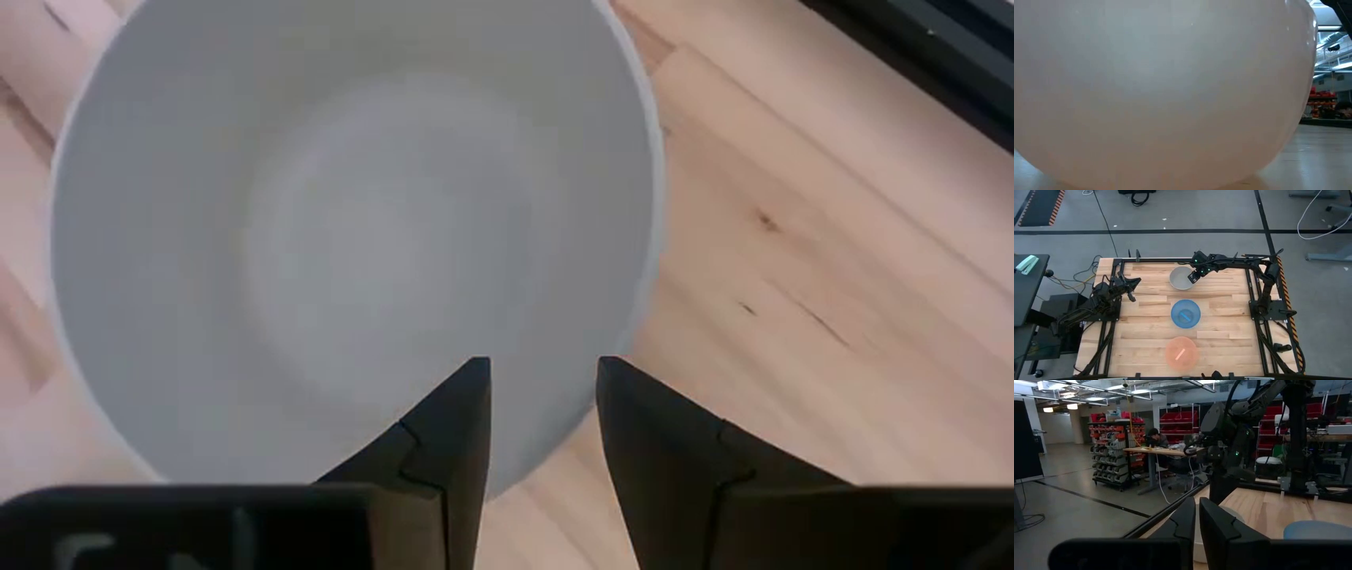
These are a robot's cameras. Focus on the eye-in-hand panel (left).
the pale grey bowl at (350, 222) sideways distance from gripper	7.0 centimetres left.
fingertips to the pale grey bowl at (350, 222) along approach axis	10.1 centimetres.
